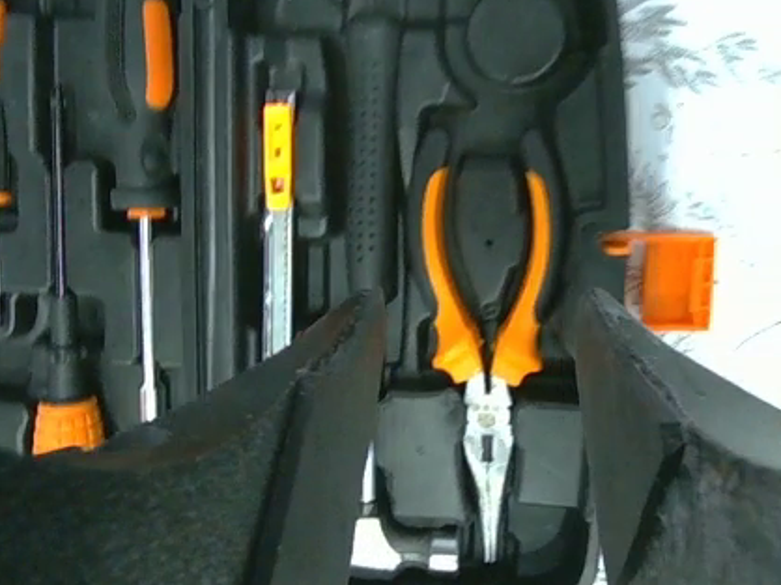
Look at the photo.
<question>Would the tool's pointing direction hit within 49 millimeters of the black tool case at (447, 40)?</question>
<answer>yes</answer>
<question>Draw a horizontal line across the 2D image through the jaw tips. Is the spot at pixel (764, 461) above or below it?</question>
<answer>below</answer>
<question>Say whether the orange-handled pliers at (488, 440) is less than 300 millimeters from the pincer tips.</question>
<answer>yes</answer>
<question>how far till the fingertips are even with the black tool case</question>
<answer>138 millimeters</answer>
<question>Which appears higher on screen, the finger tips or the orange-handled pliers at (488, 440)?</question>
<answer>the finger tips</answer>
